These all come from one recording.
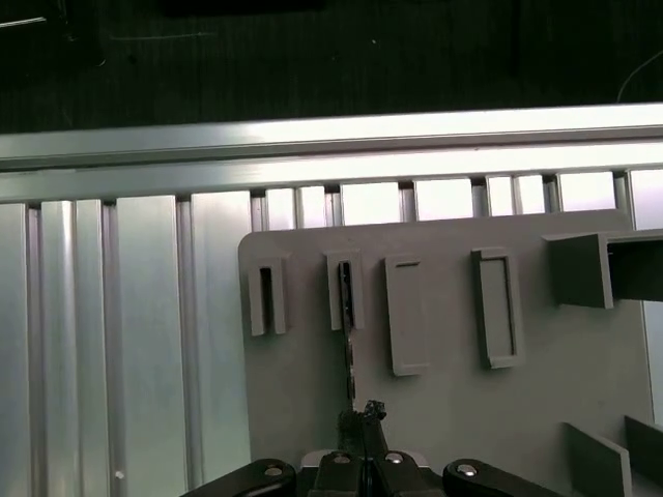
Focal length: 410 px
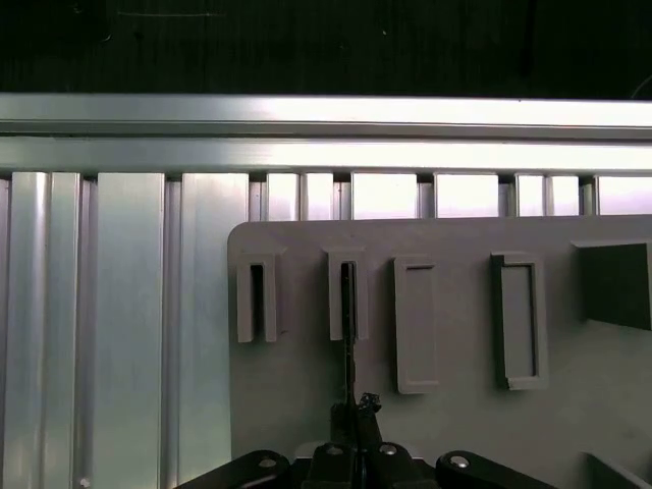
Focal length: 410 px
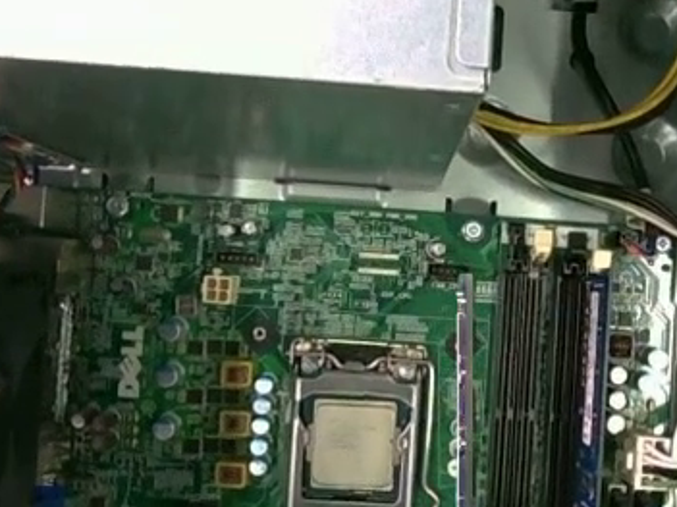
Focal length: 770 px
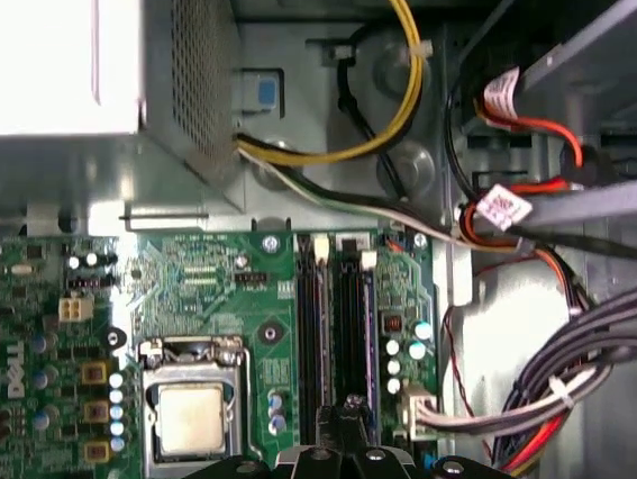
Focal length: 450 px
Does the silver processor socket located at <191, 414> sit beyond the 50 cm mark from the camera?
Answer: no
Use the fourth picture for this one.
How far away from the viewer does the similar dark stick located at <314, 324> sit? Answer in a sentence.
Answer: The camera is 21.1 cm from the similar dark stick located at <314, 324>.
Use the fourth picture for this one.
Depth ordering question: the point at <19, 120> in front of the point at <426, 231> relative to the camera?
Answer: yes
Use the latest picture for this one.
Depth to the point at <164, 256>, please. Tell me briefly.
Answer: 21.4 cm from the camera.
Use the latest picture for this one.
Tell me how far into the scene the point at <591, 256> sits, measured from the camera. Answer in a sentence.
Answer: It's 18.1 cm away.
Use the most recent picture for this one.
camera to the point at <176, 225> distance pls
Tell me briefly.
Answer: Around 21.7 cm.
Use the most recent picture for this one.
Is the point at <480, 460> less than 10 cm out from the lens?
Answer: no
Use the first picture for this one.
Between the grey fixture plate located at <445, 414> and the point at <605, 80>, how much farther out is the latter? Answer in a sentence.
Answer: The point at <605, 80> is 87.4 cm farther back.
